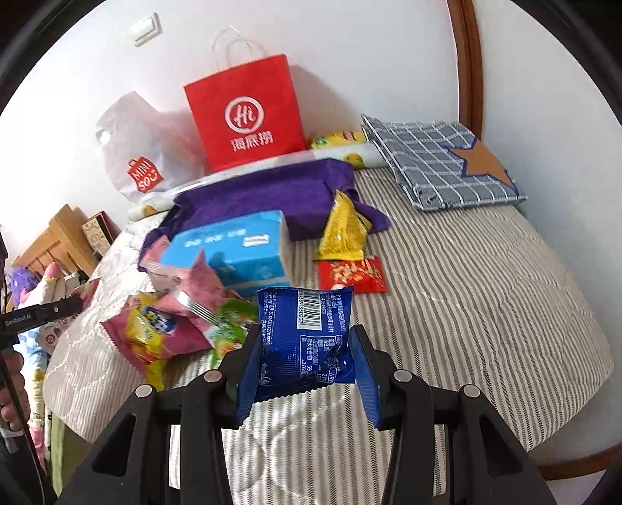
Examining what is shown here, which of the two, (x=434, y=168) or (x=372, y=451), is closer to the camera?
(x=372, y=451)

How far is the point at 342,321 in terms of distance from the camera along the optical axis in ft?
0.387

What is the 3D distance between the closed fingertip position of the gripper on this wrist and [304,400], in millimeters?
87

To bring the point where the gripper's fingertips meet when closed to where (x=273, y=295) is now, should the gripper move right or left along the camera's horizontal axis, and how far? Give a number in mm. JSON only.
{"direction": "left", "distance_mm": 19}

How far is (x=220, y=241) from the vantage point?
0.824 feet

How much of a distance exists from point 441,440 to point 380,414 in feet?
0.420

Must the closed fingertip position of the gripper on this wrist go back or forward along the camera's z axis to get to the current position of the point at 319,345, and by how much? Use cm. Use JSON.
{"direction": "back", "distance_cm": 2.1}

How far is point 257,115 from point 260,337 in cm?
48.6

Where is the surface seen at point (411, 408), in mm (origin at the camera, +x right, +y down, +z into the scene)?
(31, 41, 58)

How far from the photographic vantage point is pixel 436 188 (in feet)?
1.046

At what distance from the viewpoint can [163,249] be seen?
0.904 ft

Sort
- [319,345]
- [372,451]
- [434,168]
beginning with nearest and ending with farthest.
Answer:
[319,345] < [372,451] < [434,168]

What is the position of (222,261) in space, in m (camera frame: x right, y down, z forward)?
(-0.086, -0.009, 0.232)

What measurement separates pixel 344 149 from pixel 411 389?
1.592 ft

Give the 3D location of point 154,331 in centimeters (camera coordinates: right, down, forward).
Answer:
(-14.3, 5.7, 18.6)

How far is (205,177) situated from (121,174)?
26.0 centimetres

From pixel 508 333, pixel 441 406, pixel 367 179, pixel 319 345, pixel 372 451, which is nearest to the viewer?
pixel 441 406

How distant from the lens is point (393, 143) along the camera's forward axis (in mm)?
378

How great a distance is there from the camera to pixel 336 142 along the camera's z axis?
0.493 metres

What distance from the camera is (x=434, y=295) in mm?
226

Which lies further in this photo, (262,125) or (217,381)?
(262,125)

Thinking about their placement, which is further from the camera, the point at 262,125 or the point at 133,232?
the point at 133,232

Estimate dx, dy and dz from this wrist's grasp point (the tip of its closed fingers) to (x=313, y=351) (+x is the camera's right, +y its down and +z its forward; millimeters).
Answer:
(2, 1, -24)

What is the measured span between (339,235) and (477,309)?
173mm

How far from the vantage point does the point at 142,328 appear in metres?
0.183

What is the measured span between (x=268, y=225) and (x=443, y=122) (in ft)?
1.717

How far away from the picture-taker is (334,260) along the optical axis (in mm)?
265
